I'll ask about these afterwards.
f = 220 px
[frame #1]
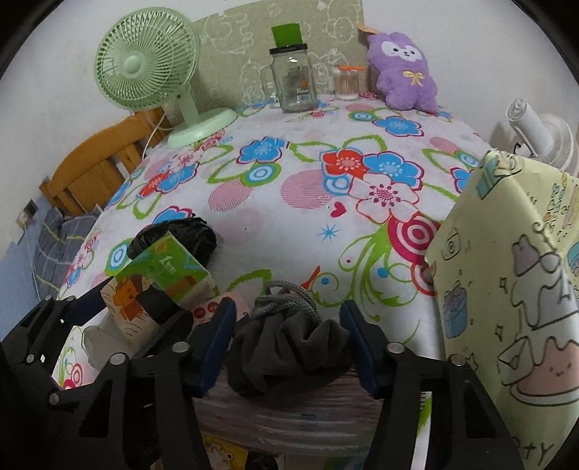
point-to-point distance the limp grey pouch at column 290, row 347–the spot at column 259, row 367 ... 0.6 inches
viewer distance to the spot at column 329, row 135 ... 11.1 inches
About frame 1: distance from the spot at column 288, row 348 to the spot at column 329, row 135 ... 11.3 inches
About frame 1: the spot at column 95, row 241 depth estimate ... 9.9 inches
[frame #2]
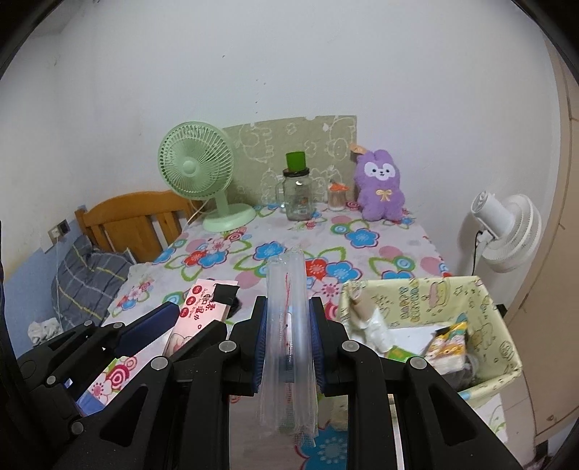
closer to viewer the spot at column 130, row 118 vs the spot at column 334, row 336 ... The spot at column 334, row 336
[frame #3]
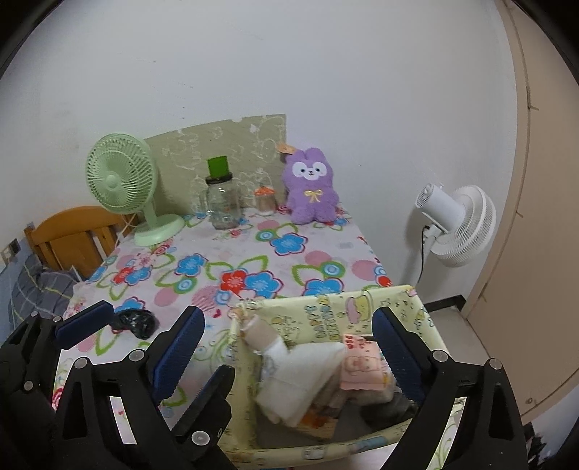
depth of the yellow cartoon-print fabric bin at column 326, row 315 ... 8.9 inches
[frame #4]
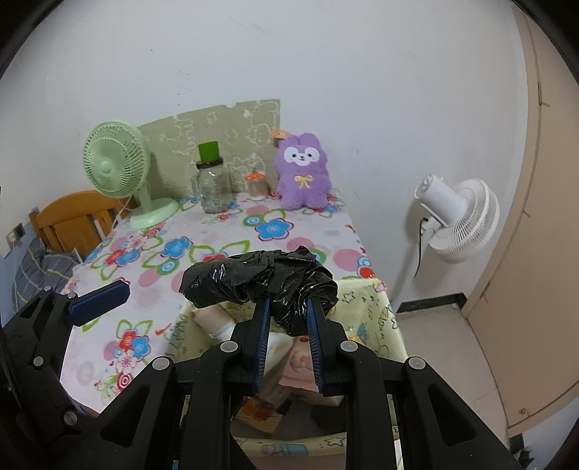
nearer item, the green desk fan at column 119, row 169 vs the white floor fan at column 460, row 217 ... The green desk fan
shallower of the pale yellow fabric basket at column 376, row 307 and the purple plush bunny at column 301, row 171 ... The pale yellow fabric basket
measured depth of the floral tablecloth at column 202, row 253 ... 16.6 inches
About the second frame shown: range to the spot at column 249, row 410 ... 8.4 inches
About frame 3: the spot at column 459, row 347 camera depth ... 34.1 inches
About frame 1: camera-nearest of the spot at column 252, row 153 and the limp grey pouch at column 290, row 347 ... The limp grey pouch at column 290, row 347
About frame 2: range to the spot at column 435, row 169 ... 23.1 inches
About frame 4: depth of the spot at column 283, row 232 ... 18.5 inches
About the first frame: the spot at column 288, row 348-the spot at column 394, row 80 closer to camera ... The spot at column 288, row 348
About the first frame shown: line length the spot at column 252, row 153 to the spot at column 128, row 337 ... 10.5 inches
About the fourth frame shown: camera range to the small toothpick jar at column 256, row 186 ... 23.1 inches
